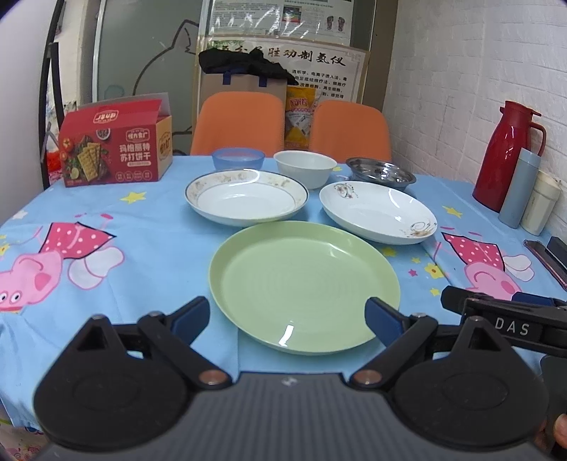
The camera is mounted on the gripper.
camera to the spot at (x=122, y=79) distance pls
I need it in cm. Leave out the unit.

112.2

Where in the image do you see a red cracker box, and how far from the camera (in cm)? Don't guess: give "n/a" if it isn't shown.

(x=115, y=145), 37.2 cm

Where in the image do you see the green plate, and how far from the camera (in cm)? Don't guess: give "n/a" if it isn't shown.

(x=304, y=283), 25.0 cm

